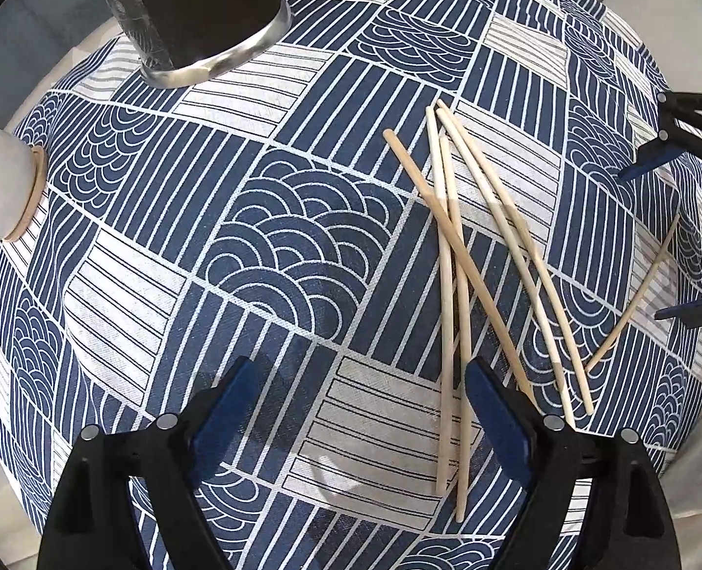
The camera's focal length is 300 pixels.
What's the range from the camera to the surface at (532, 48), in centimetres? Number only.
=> 14.6
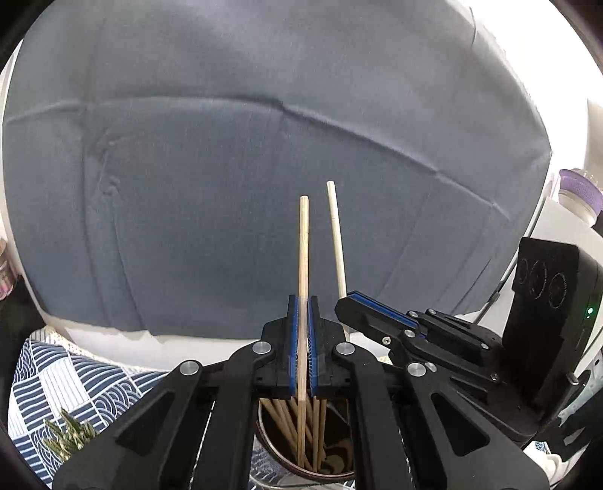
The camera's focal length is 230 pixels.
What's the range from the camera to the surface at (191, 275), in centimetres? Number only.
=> 23.7
